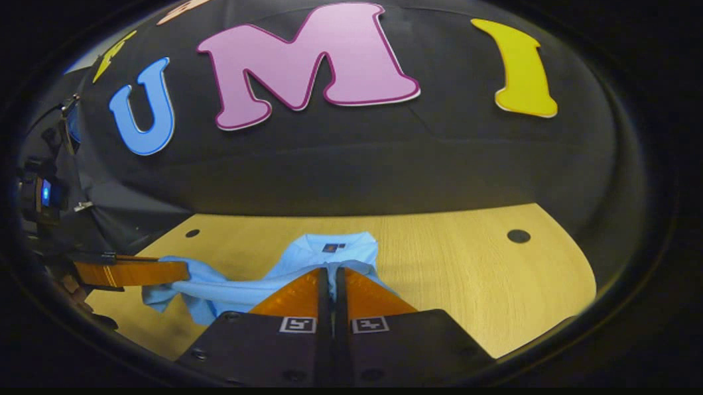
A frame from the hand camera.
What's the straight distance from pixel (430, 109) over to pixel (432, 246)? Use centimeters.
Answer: 30
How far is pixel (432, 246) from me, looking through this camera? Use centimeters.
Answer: 38
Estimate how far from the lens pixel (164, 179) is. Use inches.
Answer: 17
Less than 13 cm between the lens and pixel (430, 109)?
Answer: Nope
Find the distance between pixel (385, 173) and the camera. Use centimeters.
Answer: 42
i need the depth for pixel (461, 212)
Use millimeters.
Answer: 474
